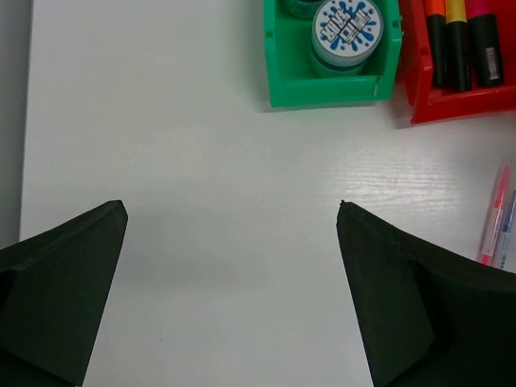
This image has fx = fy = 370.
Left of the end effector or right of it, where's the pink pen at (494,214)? right
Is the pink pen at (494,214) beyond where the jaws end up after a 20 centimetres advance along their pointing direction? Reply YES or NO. NO
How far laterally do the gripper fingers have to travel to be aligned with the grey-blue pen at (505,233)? 273 millimetres right
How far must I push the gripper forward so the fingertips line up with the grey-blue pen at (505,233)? ~102 millimetres
